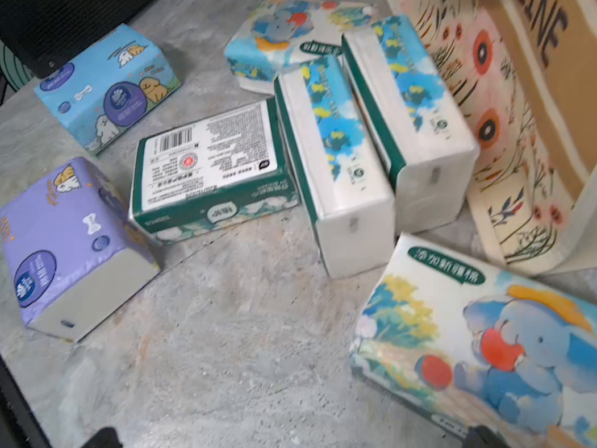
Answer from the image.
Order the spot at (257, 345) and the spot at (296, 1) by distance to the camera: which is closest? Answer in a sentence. Measured from the camera, the closer of the spot at (257, 345) and the spot at (296, 1) is the spot at (257, 345).
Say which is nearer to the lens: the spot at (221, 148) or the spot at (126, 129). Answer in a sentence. The nearer to the camera, of the spot at (221, 148) and the spot at (126, 129), is the spot at (221, 148).
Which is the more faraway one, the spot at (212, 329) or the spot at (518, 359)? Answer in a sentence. Between the spot at (212, 329) and the spot at (518, 359), the one lying at greater depth is the spot at (212, 329).
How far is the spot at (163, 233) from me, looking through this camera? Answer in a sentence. The camera sees the spot at (163, 233) at a depth of 34.3 cm.
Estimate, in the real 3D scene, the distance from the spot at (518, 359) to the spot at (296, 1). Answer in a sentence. The estimated distance from the spot at (296, 1) to the spot at (518, 359) is 37.2 cm.
